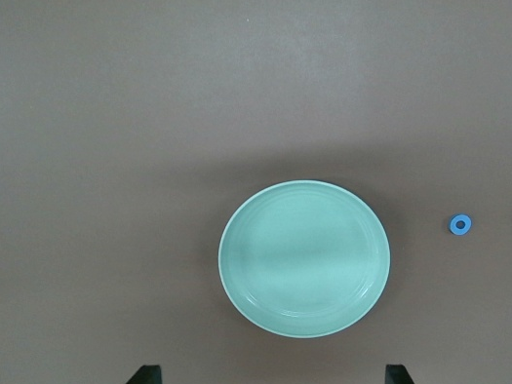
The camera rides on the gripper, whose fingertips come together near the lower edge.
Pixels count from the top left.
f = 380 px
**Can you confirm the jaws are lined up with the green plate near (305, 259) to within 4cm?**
yes

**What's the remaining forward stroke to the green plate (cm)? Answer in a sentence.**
Only counting the approach direction, the green plate is forward of the fingertip plane by 29.4cm.

